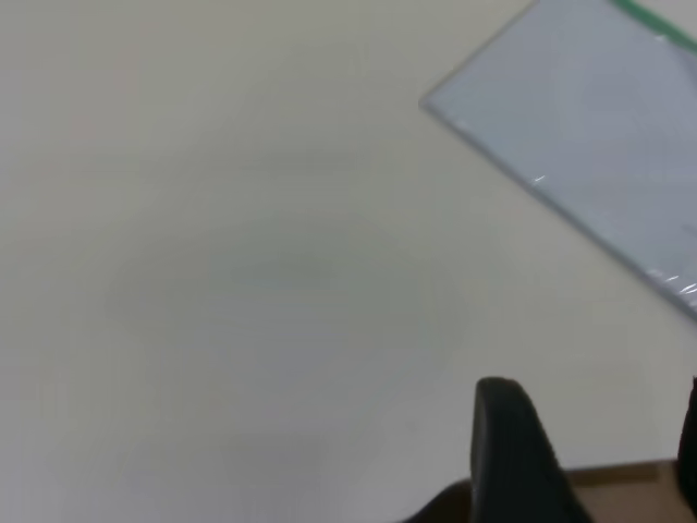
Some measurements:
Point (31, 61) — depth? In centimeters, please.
approximately 58.1 cm

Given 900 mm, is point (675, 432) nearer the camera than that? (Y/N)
Y

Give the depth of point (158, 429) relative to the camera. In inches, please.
approximately 18.5 in

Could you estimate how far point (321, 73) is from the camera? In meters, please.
approximately 0.592 m

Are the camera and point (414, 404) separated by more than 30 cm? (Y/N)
Y

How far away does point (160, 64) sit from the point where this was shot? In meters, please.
approximately 0.587 m

